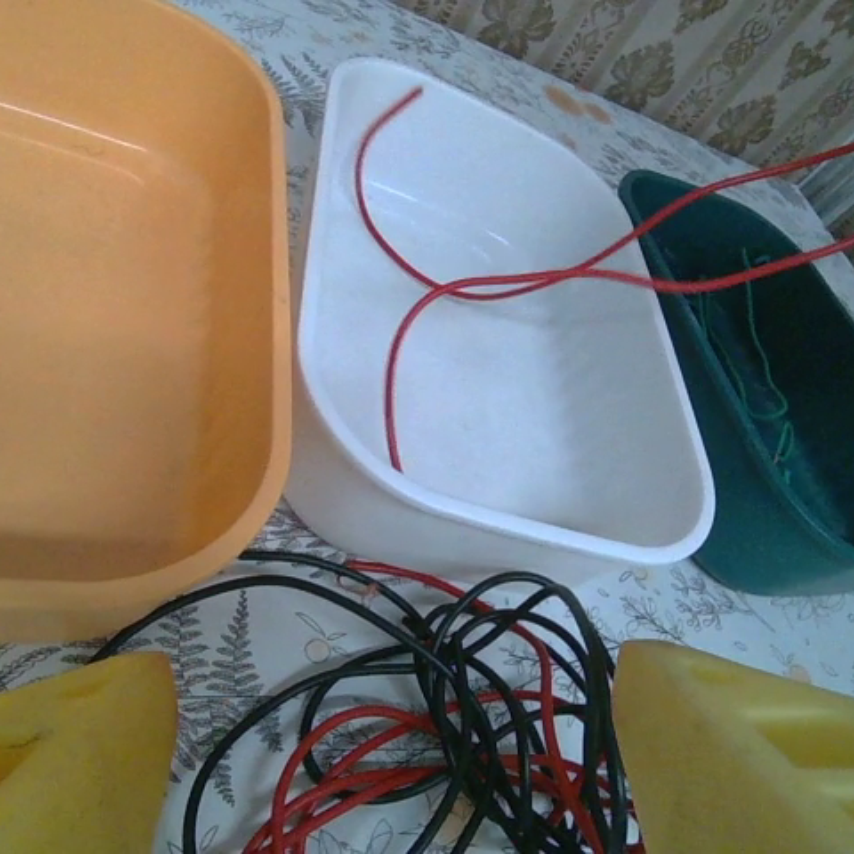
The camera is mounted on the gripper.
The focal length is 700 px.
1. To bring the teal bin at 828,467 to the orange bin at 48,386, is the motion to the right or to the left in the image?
left
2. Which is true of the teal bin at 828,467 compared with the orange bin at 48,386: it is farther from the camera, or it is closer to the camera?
farther
